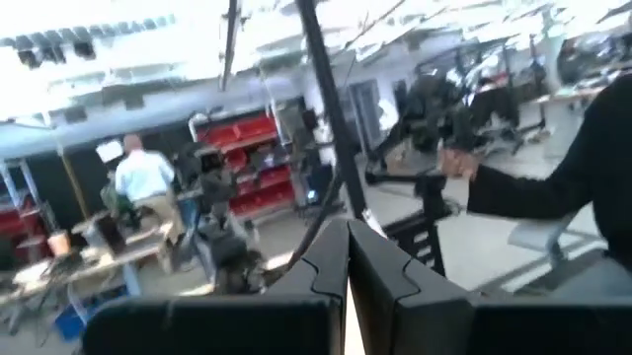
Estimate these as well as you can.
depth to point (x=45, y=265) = 2.0 meters
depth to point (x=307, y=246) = 0.8 meters
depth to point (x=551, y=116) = 3.8 meters
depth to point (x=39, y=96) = 3.6 meters
